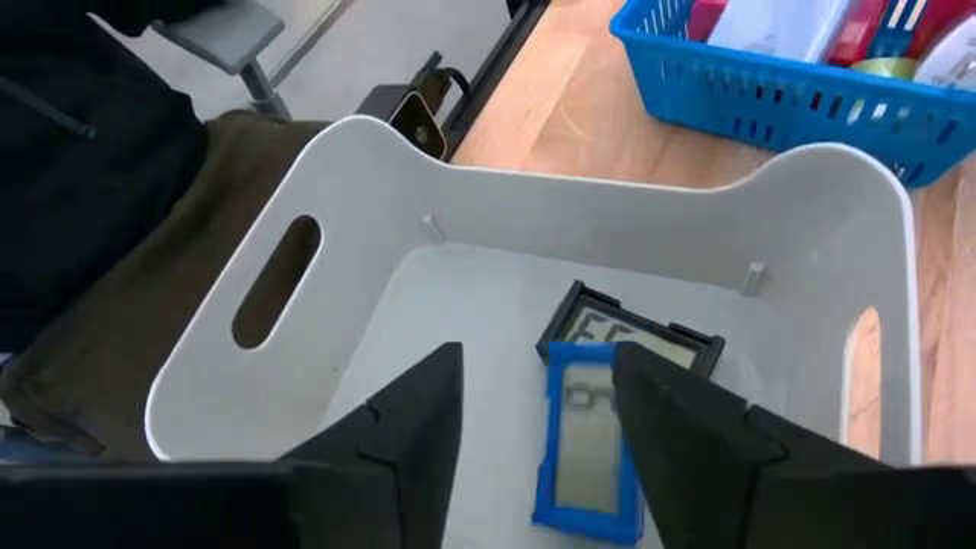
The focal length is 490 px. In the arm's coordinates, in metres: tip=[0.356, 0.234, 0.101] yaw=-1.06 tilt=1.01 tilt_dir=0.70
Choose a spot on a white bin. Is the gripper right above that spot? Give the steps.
White bin: at (459, 246)
Spot straight below the gripper: (586, 450)
Gap right in the picture ≈ -0.052 m
Gap up in the picture ≈ 0.105 m
Picture right, in the arm's axes = (cos(yaw), sin(yaw)) = (cos(-1.06), sin(-1.06)) = (0.489, -0.872)
Picture up, in the arm's axes = (-sin(yaw), cos(yaw)) = (0.872, 0.489)
Move = gap right · picture right + gap up · picture up = -0.052 · (0.489, -0.872) + 0.105 · (0.872, 0.489) = (0.066, 0.097) m
Goal = tip + move = (0.356, 0.234) + (0.066, 0.097) = (0.422, 0.331) m
Distance to move = √(0.066² + 0.097²) = 0.117 m
Lined up (within 0.02 m)? 0.117 ≥ 0.02, so no
